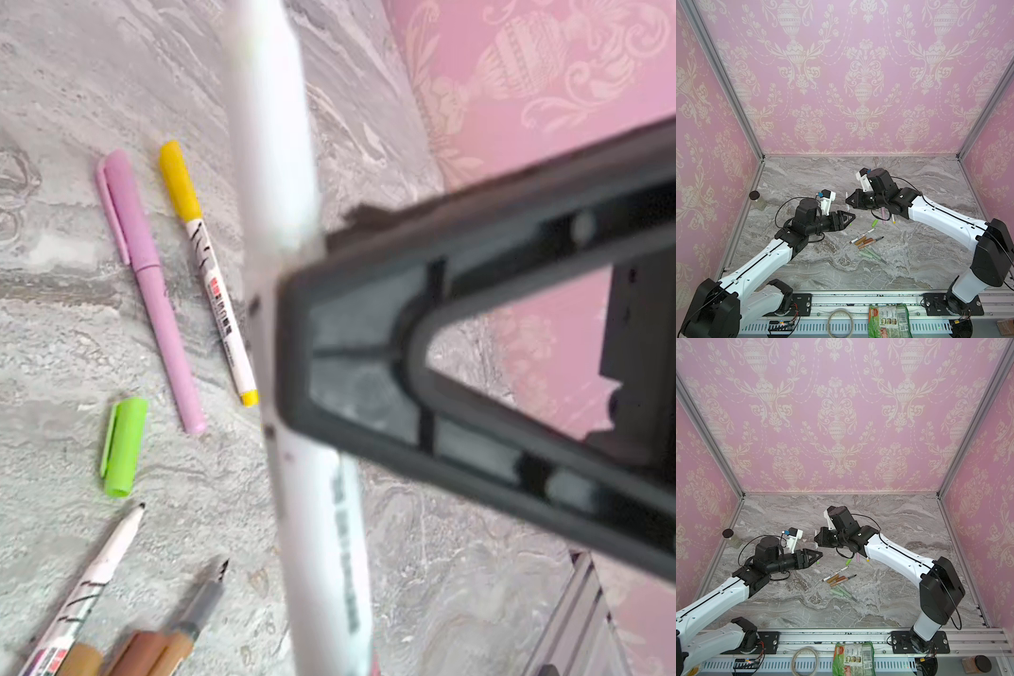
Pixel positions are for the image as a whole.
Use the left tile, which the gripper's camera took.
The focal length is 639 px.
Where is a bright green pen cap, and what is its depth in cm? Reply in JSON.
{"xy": [125, 446], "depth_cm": 27.8}
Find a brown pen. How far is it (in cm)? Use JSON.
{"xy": [142, 659], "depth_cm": 25.6}
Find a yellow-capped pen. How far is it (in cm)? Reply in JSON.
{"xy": [206, 271], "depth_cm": 35.0}
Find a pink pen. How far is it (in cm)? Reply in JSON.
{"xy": [150, 291], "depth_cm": 31.5}
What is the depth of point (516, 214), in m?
0.06
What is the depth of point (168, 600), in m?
0.28
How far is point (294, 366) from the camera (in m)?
0.06
